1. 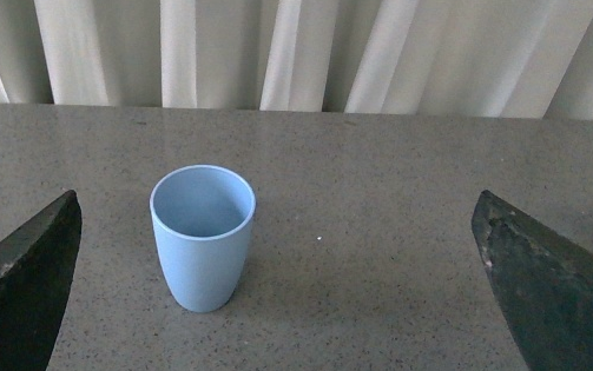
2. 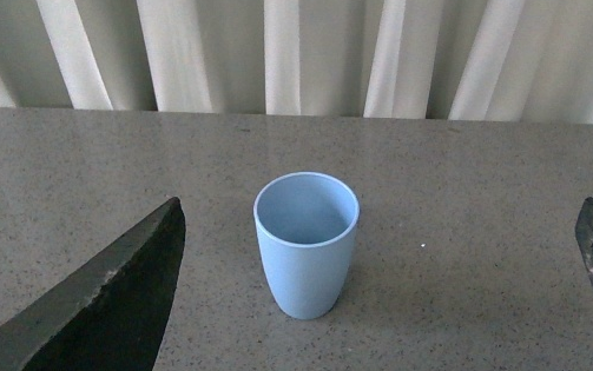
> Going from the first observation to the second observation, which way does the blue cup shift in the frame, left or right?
right
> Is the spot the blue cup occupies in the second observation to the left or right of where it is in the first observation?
right
